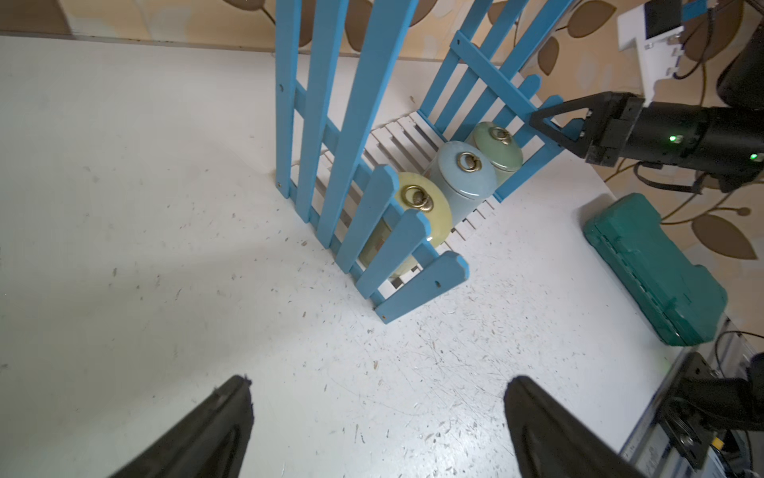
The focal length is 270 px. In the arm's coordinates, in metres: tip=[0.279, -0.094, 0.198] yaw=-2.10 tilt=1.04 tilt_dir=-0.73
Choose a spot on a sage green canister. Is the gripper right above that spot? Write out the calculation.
Sage green canister: pixel (489, 138)
Spot straight below the gripper: (313, 399)
Error right in the image: about 0.176 m
Error up in the image: about 0.276 m
Image right, in the arm's axes = (cos(yaw), sin(yaw)) = (cos(-2.10), sin(-2.10)) = (-0.505, -0.863)
Image up, in the arm's axes = (-sin(yaw), cos(yaw)) = (0.863, -0.505)
Move = error right * image right + error up * image up = 0.176 * (-0.505, -0.863) + 0.276 * (0.863, -0.505) = (0.149, -0.291) m
New position = tip + move = (0.279, -0.094) + (0.149, -0.291) = (0.428, -0.385) m
Distance to move = sqrt(0.149^2 + (-0.291)^2) = 0.327 m
Lined up (within 0.02 m)? 0.327 >= 0.02, so no
